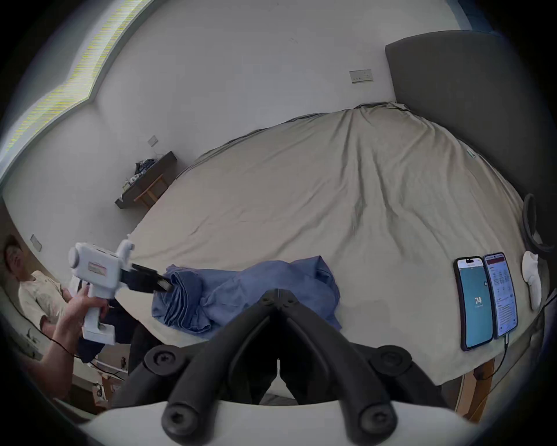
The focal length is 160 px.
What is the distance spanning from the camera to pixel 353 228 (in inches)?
12.39

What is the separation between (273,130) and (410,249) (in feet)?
3.979

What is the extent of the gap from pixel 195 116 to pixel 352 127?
1.405m

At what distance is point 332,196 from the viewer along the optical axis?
401 mm

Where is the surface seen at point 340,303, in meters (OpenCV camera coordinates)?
(0.098, 0.126, 0.229)

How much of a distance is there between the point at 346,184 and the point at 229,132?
1.364m

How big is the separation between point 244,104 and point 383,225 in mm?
1407

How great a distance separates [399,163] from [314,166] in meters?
0.280

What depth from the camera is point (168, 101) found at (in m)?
1.103

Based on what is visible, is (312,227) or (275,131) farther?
(275,131)

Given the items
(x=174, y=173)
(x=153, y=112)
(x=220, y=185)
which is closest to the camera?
(x=220, y=185)

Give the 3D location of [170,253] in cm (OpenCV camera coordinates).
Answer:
(-38.0, 10.5, 49.8)

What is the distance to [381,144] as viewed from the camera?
1.635 feet

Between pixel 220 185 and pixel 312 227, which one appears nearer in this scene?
pixel 312 227

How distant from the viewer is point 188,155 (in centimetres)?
159.1

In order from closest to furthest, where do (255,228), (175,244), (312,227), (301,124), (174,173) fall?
1. (312,227)
2. (255,228)
3. (175,244)
4. (301,124)
5. (174,173)

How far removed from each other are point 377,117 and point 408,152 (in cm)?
49.5

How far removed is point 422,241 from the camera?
23.2 cm

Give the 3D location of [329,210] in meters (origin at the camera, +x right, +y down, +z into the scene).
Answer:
(0.121, -0.031, 0.373)

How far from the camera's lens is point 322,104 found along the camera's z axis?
3.461 feet

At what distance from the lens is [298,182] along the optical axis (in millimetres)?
500

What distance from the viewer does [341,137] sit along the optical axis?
0.638 meters

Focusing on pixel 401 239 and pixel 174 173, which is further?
pixel 174 173
